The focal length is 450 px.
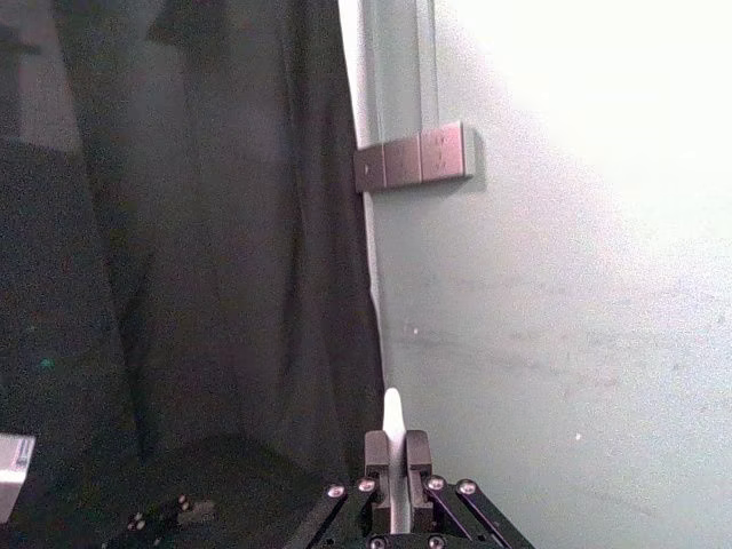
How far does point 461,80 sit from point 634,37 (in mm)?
263

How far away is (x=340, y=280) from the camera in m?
0.942

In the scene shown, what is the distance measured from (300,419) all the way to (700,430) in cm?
69.5

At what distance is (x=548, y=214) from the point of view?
703mm

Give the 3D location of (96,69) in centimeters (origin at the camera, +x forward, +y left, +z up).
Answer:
(71.0, 42.8, 32.8)

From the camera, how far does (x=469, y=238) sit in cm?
80.5

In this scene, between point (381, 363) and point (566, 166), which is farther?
point (381, 363)

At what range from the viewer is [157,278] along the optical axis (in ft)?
2.627

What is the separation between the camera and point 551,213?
70.0 centimetres

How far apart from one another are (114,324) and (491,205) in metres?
0.674

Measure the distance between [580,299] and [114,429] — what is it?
809 millimetres

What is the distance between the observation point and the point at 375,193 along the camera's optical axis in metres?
0.941

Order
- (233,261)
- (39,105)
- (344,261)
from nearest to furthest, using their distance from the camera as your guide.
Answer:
(39,105) → (233,261) → (344,261)

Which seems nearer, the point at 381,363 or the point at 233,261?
the point at 233,261

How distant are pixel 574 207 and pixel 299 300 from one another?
0.541 m

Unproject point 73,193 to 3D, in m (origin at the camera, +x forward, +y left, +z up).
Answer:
(0.705, 0.461, 0.128)

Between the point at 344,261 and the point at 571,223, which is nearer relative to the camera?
the point at 571,223

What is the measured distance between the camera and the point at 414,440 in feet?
0.492

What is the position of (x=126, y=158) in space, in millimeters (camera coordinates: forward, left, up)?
(746, 399, 195)

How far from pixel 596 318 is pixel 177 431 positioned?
2.510 feet

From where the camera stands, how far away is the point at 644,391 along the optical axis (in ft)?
2.101

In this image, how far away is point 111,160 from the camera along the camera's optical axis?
0.732 metres

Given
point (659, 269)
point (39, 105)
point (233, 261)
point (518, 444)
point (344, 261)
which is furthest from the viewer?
point (344, 261)
